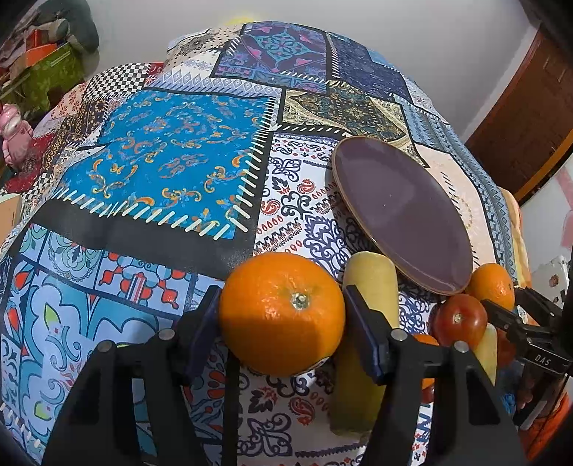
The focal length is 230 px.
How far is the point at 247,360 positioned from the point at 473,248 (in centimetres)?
30.0

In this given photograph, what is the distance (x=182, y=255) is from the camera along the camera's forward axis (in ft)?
0.431

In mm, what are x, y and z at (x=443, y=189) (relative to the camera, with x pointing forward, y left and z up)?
(252, -214, 59)

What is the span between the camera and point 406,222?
203 millimetres

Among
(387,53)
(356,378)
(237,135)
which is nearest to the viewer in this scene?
(356,378)

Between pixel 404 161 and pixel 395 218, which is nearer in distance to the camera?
pixel 395 218

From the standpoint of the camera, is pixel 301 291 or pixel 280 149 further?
pixel 280 149

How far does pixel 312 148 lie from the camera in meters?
0.214

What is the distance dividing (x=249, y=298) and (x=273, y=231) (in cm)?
7.5

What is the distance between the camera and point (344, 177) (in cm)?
18.4

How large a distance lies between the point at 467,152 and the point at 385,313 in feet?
1.563

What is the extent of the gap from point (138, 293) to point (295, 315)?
9.1cm

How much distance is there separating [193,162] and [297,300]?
14.6 cm

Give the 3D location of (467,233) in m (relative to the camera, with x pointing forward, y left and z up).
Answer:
(0.216, -0.223, -0.001)

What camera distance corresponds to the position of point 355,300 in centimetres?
9.8

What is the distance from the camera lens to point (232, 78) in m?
0.301

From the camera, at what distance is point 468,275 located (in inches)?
6.85

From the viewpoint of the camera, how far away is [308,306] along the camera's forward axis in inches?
3.59

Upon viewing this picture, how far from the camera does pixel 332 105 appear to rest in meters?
0.320

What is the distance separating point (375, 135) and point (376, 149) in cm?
6.8

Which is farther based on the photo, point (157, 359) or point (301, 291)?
point (301, 291)

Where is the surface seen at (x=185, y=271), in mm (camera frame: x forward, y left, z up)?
(126, 61, -23)

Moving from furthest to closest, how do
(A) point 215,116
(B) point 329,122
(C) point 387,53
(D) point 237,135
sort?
(C) point 387,53, (B) point 329,122, (A) point 215,116, (D) point 237,135
